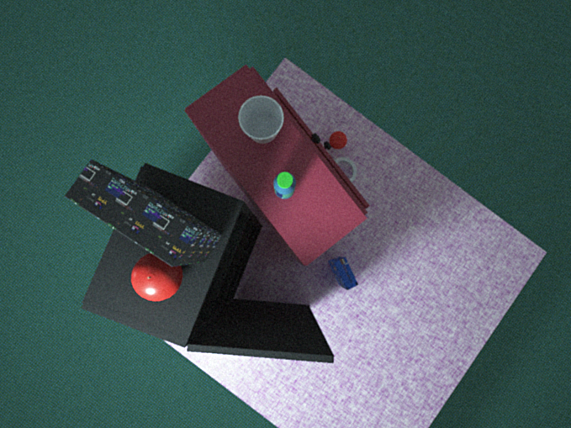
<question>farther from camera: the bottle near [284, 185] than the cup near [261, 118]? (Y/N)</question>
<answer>N.</answer>
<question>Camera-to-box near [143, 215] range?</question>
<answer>Close to 50.3 cm.</answer>
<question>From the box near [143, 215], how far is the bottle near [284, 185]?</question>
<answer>Around 32.6 cm.</answer>
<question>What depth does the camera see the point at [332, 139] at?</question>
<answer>The camera is 138.2 cm from the point at [332, 139].</answer>
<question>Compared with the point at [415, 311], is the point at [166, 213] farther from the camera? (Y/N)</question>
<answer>N.</answer>
